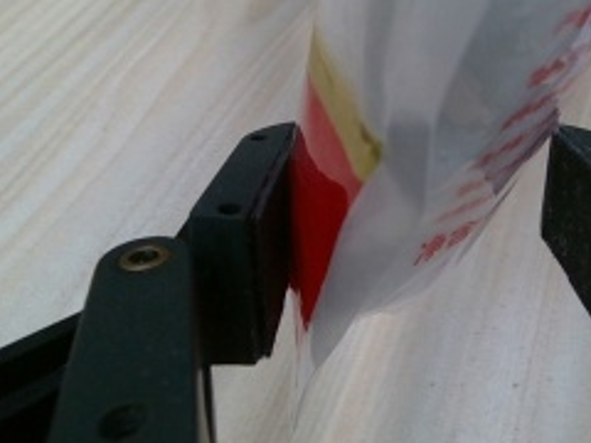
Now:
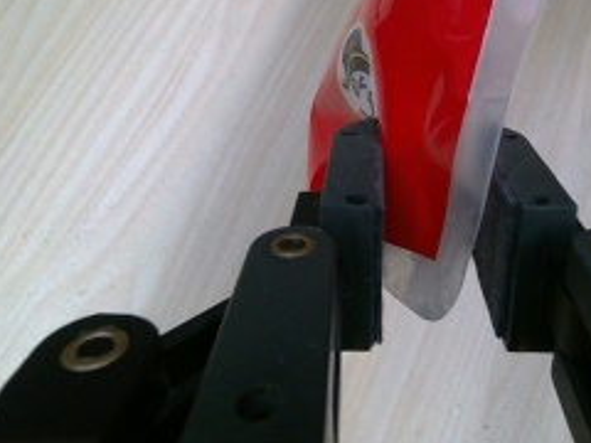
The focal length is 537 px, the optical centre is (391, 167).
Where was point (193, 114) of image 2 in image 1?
[49, 215]
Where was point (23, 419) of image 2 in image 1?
on the gripper
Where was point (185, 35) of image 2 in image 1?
[59, 113]
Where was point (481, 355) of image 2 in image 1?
out of view
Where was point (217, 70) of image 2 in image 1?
[96, 157]
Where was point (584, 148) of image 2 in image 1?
out of view
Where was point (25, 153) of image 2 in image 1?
out of view
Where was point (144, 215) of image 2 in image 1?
out of view
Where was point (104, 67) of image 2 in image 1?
out of view
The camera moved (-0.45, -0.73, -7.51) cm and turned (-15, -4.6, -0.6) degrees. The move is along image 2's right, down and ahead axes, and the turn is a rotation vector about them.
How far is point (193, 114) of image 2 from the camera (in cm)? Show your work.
Same point in image 1: (49, 215)
Lens distortion: small
Corrected for the turn = (49, 215) rotated by (15, 4.6, 0.6) degrees = (104, 71)
Shift in x = 104 − 193 = -89 px
Pixels from centre = 104 − 391 = -287 px
Depth = (focal length × move right − pixels from centre × move ahead) / shift = (537 × (-0.45) − (-287) × (-7.51)) / (-89) = (-241.65 − 2155.37) / (-89) = -2397.02 / (-89) = 26.9 cm
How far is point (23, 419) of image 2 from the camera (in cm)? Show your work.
Same point in image 1: it moves with the camera, so can't triangulate
Estimated depth ≈ 4.8 cm
